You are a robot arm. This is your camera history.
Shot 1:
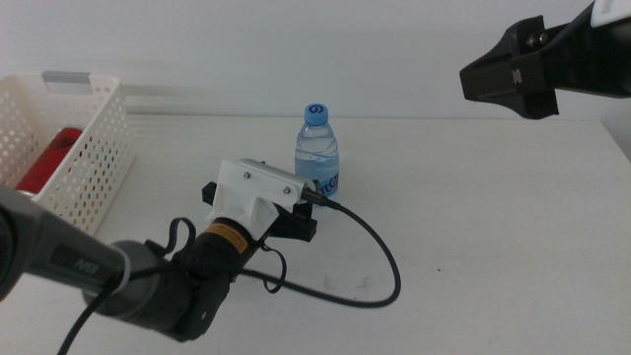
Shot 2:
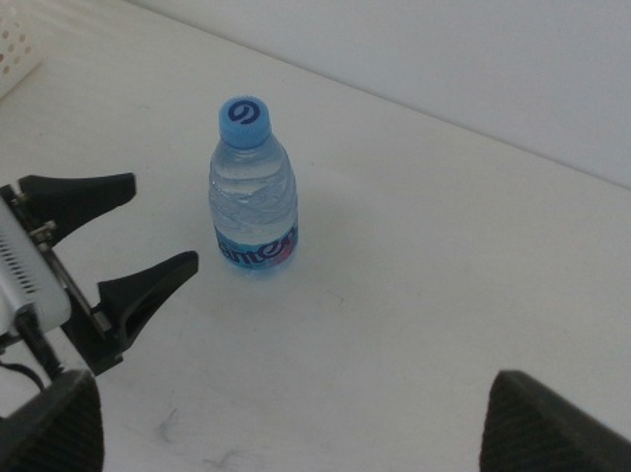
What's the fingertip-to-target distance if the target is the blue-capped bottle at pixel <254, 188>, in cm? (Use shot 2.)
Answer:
About 29.6 cm
